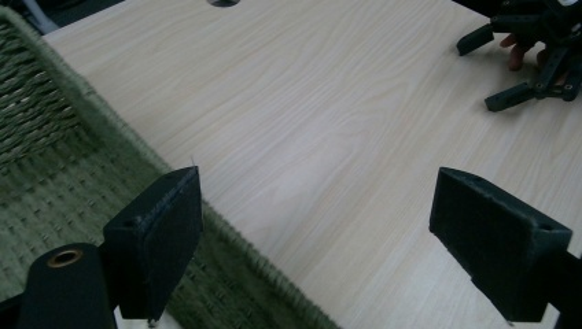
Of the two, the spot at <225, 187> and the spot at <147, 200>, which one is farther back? The spot at <225, 187>.
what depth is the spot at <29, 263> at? 22.4 cm.
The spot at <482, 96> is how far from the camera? 35.1 cm.
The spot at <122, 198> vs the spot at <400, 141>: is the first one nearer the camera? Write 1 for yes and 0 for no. 1
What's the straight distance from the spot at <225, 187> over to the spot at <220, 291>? 8.9 cm.
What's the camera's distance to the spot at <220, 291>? 22.4 cm.
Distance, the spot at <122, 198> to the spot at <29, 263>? 7.7 cm.
